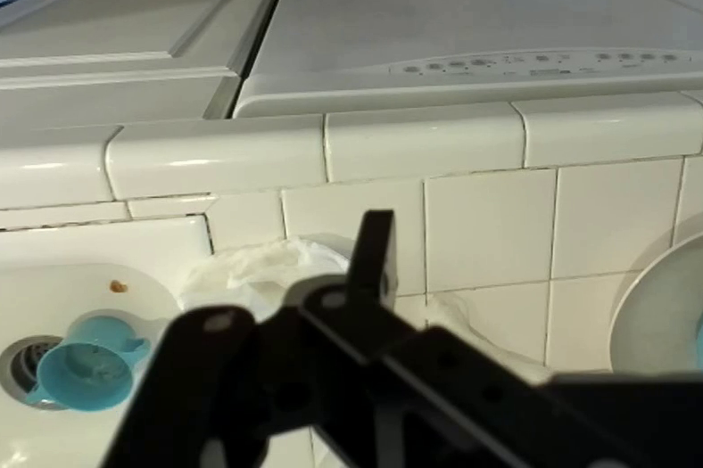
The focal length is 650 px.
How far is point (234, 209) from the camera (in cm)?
51.1
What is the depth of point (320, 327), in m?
0.108
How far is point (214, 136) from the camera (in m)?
0.496
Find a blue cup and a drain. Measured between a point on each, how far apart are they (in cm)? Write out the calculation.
Blue cup: pixel (85, 371), depth ~ 54.2 cm
Drain: pixel (18, 362), depth ~ 54.4 cm
Offset in the image plane ~ 5.7 cm
Depth offset = 54.4 - 54.2 = 0.2 cm
Distance = sqrt(offset in the image plane**2 + depth offset**2) = sqrt(5.7**2 + 0.2**2) = 5.7 cm
